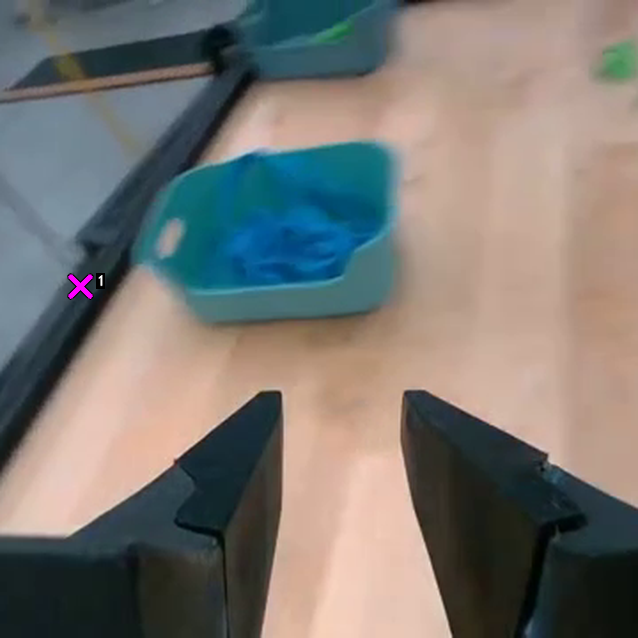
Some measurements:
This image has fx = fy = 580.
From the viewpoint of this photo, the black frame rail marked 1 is 42.2 cm away.
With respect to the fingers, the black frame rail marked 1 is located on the left.
